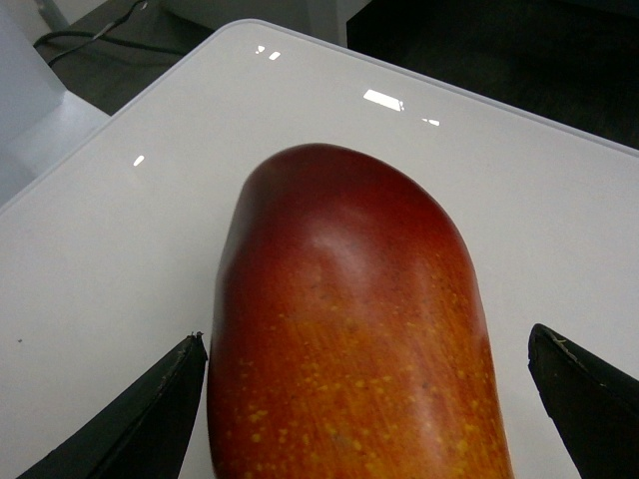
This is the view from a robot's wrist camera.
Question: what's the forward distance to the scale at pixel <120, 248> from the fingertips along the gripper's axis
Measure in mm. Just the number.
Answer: 75

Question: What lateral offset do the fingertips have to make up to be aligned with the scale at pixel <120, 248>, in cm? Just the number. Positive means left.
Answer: 10.0

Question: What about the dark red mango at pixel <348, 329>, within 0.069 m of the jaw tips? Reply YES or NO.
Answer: YES

